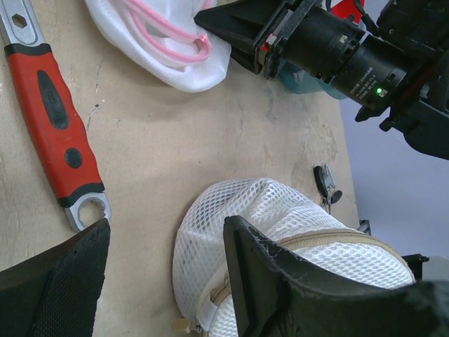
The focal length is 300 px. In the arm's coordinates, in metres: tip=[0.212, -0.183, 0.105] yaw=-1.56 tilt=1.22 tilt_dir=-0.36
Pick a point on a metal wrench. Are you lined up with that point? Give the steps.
Metal wrench: pixel (52, 119)
Spot straight below the gripper: (78, 228)
Gap right in the image ≈ -0.033 m
Gap up in the image ≈ 0.068 m
Image right, in the arm's axes = (cos(yaw), sin(yaw)) = (cos(-1.56), sin(-1.56)) = (0.011, -1.000)
Image up, in the arm's axes = (-sin(yaw), cos(yaw)) = (1.000, 0.011)
Move = gap right × image right + gap up × image up = -0.033 × (0.011, -1.000) + 0.068 × (1.000, 0.011) = (0.068, 0.034) m
Goal = tip + move = (0.212, -0.183) + (0.068, 0.034) = (0.280, -0.149) m
Length of the move = √(0.068² + 0.034²) = 0.076 m
Lined up (within 0.02 m)? 0.076 ≥ 0.02, so no
